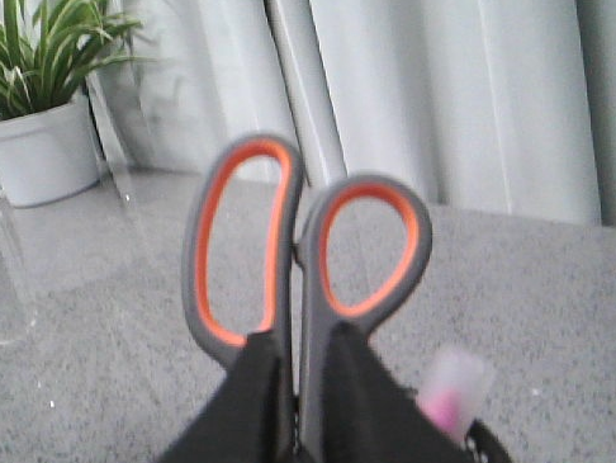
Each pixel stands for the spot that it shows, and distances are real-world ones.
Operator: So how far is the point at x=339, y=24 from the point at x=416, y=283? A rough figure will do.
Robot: 0.45 m
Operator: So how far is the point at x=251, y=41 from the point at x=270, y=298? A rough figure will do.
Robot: 0.58 m
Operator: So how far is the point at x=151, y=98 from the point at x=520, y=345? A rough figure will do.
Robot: 0.73 m
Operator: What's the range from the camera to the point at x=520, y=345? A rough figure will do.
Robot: 0.36 m
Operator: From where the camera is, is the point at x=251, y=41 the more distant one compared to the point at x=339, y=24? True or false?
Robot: True
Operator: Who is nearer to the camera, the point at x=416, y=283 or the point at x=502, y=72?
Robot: The point at x=416, y=283
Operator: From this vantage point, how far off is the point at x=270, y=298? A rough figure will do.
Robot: 0.16 m
